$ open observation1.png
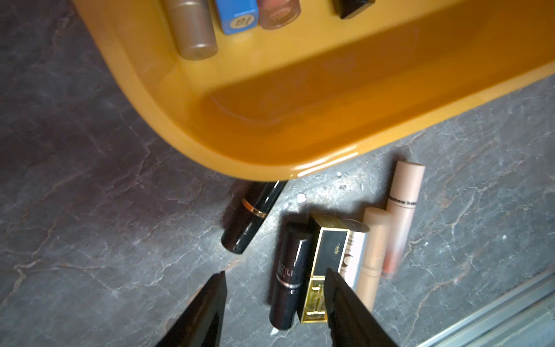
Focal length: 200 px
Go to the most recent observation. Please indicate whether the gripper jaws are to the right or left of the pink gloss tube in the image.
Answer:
left
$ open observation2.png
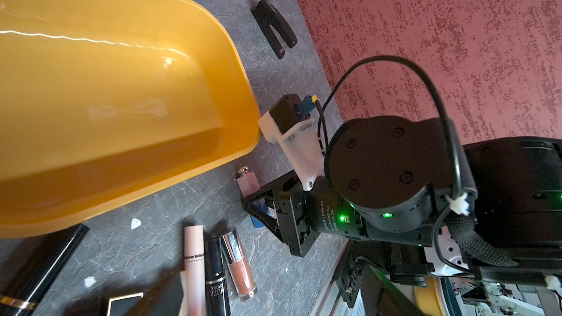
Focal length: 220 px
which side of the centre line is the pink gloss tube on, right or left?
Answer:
left
